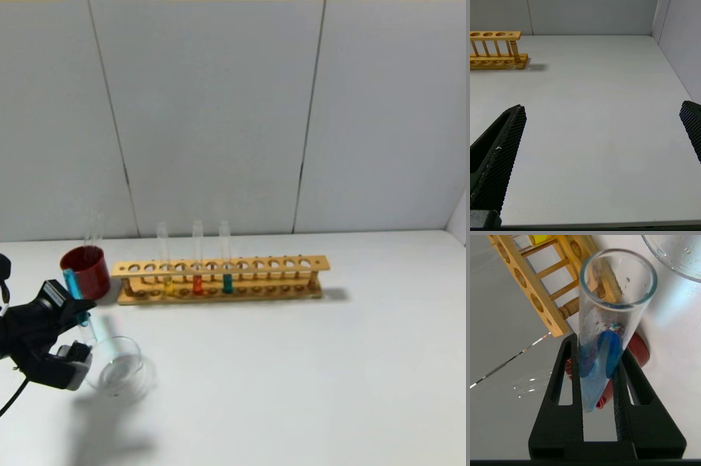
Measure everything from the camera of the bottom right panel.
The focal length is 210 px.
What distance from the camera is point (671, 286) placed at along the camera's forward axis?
181 millimetres

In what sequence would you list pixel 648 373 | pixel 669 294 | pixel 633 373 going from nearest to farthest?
1. pixel 633 373
2. pixel 669 294
3. pixel 648 373

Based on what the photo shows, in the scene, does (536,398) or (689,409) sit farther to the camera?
(536,398)

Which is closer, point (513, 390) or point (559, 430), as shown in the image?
point (559, 430)

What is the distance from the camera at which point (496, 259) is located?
0.386m

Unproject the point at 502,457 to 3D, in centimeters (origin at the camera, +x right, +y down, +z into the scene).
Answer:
(-16.2, 20.8, 39.5)

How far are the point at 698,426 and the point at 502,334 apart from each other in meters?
0.355

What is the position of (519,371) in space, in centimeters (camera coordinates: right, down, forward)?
(-13.2, 4.2, 40.7)

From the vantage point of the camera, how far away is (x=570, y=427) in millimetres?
74

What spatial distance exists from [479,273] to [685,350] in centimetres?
37.0

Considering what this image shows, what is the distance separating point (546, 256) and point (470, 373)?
25.1 centimetres

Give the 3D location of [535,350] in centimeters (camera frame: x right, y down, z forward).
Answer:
(-10.2, -0.1, 41.8)

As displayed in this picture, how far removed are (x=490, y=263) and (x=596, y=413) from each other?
14.96 inches

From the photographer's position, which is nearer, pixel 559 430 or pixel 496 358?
pixel 559 430

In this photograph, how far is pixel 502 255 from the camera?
0.207m

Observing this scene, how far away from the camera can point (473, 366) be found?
375mm

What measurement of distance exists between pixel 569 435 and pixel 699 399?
223 mm

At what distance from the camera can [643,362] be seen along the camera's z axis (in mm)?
266

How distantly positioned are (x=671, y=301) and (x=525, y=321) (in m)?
0.295

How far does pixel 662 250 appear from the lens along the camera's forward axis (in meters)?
0.148

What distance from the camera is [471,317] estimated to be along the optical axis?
0.372 meters

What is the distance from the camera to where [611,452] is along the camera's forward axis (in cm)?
6.2

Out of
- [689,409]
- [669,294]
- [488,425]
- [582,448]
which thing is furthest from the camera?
[488,425]
